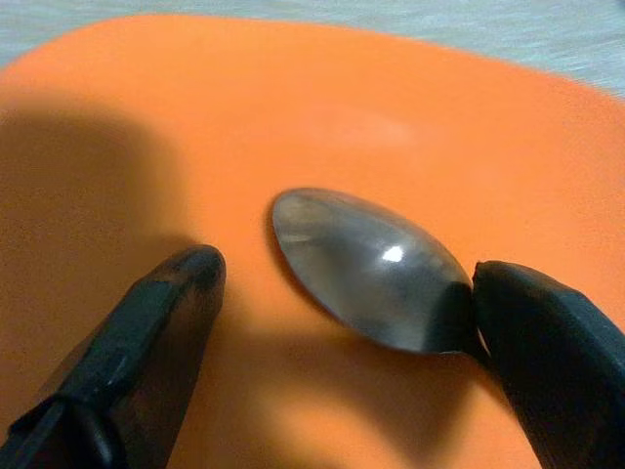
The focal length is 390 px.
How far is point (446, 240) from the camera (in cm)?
12.5
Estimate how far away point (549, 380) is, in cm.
7.0
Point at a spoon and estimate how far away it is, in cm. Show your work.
Location: (372, 266)
Endpoints: (272, 221), (475, 322)
Size in the image = sqrt((475 - 272)^2 + (322 - 221)^2) = 227 px
Real size: about 5.9 cm
Depth = focal length * real size / size in the image = 390 * 5.9 / 227 = 10.1 cm
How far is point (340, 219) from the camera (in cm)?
10.9
